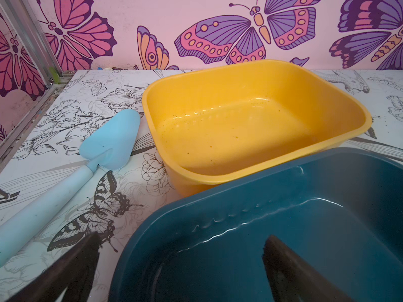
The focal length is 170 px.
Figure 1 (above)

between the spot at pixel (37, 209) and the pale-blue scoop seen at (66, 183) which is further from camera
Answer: Checking the spot at pixel (37, 209) against the pale-blue scoop seen at (66, 183), the farther from the camera turns out to be the pale-blue scoop seen at (66, 183).
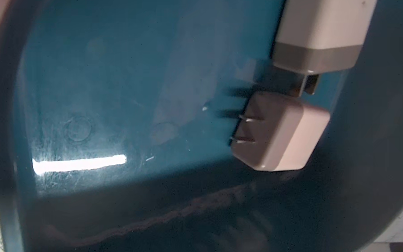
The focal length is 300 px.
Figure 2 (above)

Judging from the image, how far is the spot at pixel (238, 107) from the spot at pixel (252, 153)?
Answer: Measured in 3D, the distance from the spot at pixel (238, 107) to the spot at pixel (252, 153) is 28 mm.
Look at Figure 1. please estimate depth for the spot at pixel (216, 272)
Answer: Relative to the camera, the spot at pixel (216, 272) sits at a depth of 153 mm.
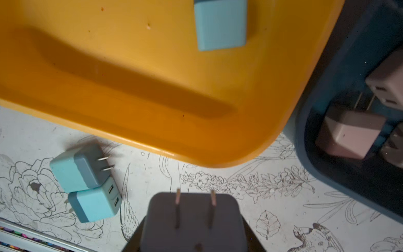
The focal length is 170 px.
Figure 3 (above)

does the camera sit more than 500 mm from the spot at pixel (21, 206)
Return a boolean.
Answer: False
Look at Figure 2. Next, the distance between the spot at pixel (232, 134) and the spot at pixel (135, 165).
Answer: The spot at pixel (232, 134) and the spot at pixel (135, 165) sit about 70 mm from each other.
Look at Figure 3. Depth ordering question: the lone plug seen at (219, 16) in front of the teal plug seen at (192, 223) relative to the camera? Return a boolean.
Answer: False
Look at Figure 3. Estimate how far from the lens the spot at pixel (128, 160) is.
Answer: The estimated depth of the spot at pixel (128, 160) from the camera is 206 mm.
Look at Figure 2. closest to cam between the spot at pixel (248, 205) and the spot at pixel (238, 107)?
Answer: Between the spot at pixel (238, 107) and the spot at pixel (248, 205), the nearer to the camera turns out to be the spot at pixel (238, 107).
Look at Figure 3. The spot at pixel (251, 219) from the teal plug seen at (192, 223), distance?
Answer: The spot at pixel (251, 219) and the teal plug seen at (192, 223) sit about 204 mm from each other.
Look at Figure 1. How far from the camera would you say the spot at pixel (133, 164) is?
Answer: Relative to the camera, the spot at pixel (133, 164) sits at a depth of 212 mm.
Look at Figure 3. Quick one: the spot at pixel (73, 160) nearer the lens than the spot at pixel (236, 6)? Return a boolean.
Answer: False
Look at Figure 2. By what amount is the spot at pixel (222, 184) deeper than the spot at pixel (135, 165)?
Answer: The spot at pixel (222, 184) is more remote from the camera than the spot at pixel (135, 165) by 53 mm.
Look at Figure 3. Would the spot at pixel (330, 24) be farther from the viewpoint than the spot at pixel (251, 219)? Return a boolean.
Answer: False
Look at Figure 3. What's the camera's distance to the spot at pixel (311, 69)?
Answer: Along the camera's viewing axis, the spot at pixel (311, 69) is 116 mm out.
